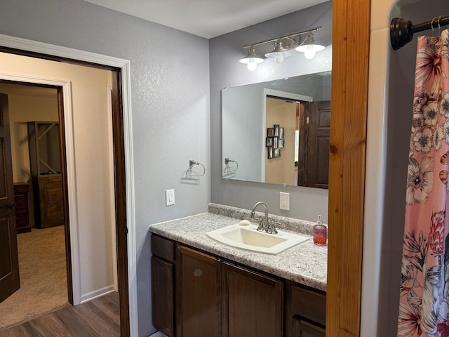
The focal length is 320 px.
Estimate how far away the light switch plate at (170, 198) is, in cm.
243.2
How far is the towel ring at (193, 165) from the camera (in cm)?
256.4
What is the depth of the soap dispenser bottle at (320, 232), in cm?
186.0
